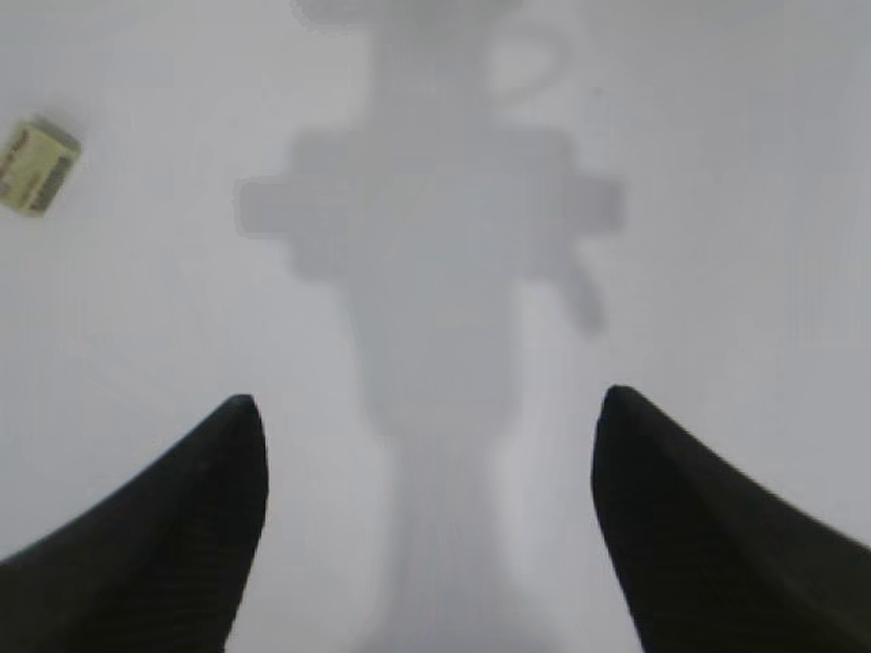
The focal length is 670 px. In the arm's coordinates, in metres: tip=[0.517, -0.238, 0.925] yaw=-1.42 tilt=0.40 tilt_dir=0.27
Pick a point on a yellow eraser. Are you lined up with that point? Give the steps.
Yellow eraser: pixel (37, 157)
Where the gripper would land: (442, 355)
Error right in the picture ≈ -0.146 m
Error up in the picture ≈ 0.075 m
Picture right, in the arm's axes = (cos(yaw), sin(yaw)) = (cos(-1.42), sin(-1.42)) = (0.150, -0.989)
Picture up, in the arm's axes = (-sin(yaw), cos(yaw)) = (0.989, 0.150)
Move = error right × picture right + error up × picture up = -0.146 × (0.150, -0.989) + 0.075 × (0.989, 0.150) = (0.052, 0.156) m
Goal = tip + move = (0.517, -0.238) + (0.052, 0.156) = (0.569, -0.082) m
Length of the move = √(0.052² + 0.156²) = 0.164 m
Lined up (within 0.02 m)? 0.164 ≥ 0.02, so no
